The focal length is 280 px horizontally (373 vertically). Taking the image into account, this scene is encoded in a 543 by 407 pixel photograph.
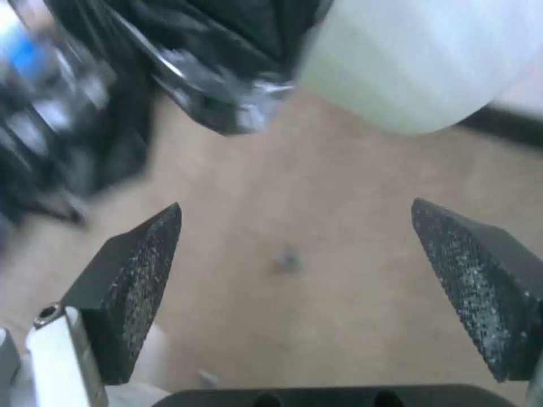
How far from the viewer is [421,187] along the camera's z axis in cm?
52.3
